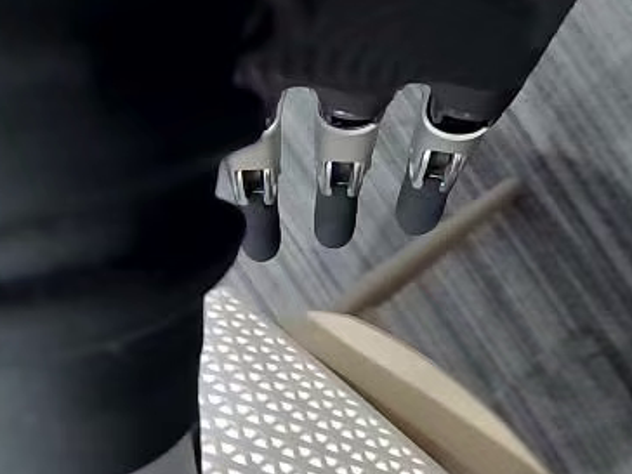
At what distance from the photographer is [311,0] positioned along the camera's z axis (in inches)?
2.42

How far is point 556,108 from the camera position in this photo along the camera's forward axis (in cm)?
59.4

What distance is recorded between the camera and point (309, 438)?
27.9 centimetres

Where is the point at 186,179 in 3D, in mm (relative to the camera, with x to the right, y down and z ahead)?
(-13, -6, 54)

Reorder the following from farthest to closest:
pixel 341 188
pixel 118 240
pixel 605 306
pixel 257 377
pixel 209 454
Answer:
1. pixel 605 306
2. pixel 257 377
3. pixel 209 454
4. pixel 341 188
5. pixel 118 240

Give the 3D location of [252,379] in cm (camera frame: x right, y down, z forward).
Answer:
(-3.7, 8.3, 29.8)

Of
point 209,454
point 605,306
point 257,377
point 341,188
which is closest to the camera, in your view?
point 341,188

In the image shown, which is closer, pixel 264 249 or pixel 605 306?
pixel 264 249

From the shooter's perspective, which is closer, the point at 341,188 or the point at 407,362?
the point at 341,188

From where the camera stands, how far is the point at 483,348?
0.721 meters

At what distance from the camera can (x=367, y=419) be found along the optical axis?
0.990ft

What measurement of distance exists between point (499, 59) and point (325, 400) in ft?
0.824

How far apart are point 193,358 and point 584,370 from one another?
0.704 m

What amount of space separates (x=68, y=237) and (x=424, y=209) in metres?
0.137

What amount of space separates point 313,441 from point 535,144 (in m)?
0.473

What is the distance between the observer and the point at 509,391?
2.346 ft

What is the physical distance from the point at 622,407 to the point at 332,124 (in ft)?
2.184

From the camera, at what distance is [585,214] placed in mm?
603

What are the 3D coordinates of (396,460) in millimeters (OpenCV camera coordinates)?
(47, 129, 289)

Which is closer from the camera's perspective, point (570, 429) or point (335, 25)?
point (335, 25)

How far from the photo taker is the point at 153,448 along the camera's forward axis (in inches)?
2.29

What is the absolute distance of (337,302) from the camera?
15.50 inches
